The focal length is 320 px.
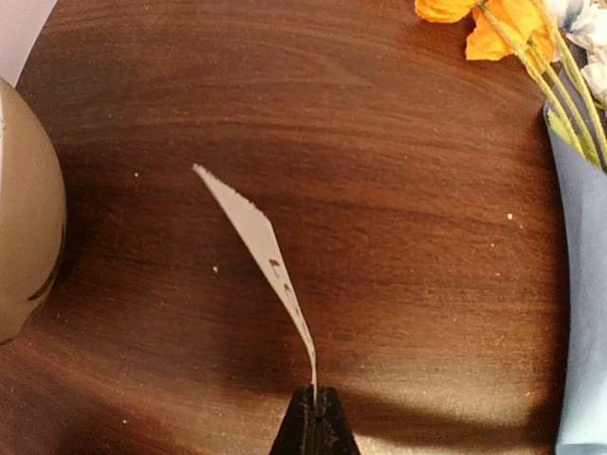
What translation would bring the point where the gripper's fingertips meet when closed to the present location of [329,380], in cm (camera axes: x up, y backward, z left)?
(-0.4, -2.6, -0.6)

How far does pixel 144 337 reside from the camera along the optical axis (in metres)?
0.116

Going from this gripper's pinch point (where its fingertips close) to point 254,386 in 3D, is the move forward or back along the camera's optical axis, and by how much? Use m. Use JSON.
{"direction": "forward", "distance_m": 0.024}

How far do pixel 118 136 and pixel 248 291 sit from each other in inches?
3.59

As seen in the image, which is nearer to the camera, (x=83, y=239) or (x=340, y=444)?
(x=340, y=444)

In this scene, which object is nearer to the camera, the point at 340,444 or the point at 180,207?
the point at 340,444

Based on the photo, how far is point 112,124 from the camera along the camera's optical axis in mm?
121

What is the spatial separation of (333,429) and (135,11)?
0.207m

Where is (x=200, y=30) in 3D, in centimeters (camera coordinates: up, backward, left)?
(10.1, -12.7, 5.4)

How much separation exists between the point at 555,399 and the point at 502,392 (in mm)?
44

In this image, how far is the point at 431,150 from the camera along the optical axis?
5.03 inches

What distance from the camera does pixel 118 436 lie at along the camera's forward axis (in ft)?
0.364

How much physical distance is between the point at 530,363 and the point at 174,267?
0.170 m

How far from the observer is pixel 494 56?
0.413ft

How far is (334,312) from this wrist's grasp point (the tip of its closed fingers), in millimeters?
38

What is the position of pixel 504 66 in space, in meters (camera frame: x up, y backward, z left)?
(0.092, -0.134, -0.104)

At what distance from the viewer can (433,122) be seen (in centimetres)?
12.9

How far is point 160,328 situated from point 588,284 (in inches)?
7.30

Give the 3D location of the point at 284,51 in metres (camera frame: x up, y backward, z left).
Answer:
(0.084, -0.128, 0.012)

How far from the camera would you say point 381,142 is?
12.7 cm

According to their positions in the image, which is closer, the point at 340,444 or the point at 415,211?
the point at 340,444

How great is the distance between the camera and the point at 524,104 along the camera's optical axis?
133mm

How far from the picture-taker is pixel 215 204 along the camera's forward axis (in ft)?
0.398

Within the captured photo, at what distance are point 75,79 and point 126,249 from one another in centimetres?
10.0

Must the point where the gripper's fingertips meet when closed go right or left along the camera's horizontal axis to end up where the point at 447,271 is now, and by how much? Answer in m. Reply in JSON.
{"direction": "right", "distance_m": 0.055}
